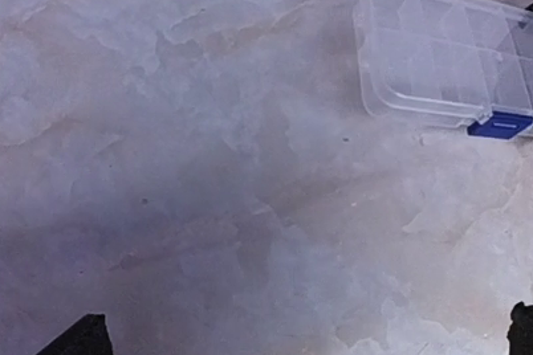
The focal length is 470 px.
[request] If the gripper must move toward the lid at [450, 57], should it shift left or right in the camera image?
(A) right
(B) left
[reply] A
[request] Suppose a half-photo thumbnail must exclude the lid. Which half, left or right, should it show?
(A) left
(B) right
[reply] A
